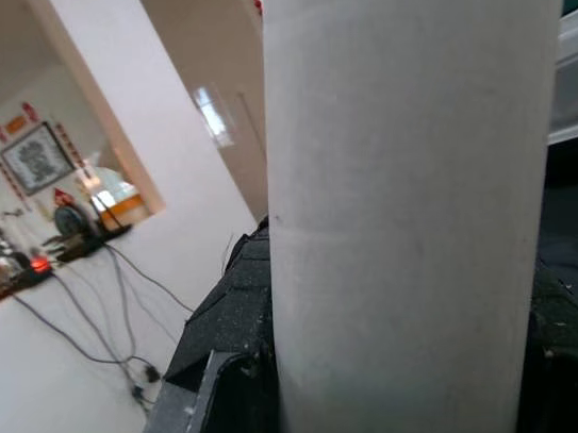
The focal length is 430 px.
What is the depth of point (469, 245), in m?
0.053
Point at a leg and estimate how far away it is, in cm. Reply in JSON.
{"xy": [411, 184], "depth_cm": 5.2}
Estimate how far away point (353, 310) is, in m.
0.054
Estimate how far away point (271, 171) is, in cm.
6.1
